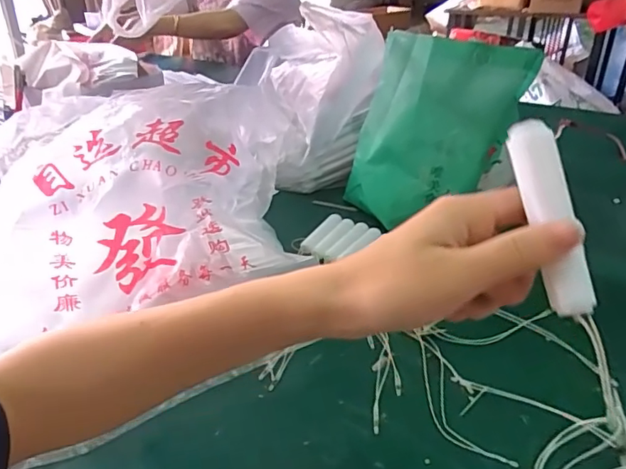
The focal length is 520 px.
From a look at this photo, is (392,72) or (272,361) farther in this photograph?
(392,72)

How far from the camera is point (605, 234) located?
2.344 feet

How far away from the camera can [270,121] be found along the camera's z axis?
0.59m

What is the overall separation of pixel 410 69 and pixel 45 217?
18.98 inches

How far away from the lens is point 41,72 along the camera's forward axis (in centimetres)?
95.8

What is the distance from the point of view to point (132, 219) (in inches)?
19.20

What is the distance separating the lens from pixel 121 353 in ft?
0.92

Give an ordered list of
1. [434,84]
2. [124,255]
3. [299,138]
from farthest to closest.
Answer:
1. [299,138]
2. [434,84]
3. [124,255]

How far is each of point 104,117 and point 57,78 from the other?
50.1 cm

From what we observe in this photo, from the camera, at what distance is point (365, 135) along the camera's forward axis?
77.5cm

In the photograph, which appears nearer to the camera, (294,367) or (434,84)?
(294,367)

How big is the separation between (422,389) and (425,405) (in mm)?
19

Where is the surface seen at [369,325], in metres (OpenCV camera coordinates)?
(0.025, 0.044, 0.259)

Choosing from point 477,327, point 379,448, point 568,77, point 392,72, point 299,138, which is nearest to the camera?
point 379,448

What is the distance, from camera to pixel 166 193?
544 millimetres

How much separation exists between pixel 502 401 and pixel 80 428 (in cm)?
34.7

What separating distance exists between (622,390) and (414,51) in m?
0.43

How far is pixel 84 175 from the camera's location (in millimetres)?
501

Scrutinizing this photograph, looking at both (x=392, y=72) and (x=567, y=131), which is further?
(x=567, y=131)

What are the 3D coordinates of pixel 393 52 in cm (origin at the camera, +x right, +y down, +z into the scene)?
(10.3, -24.7, 72.5)

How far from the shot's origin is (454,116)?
2.084 feet

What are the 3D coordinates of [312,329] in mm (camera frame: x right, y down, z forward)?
(-2, 49, 274)
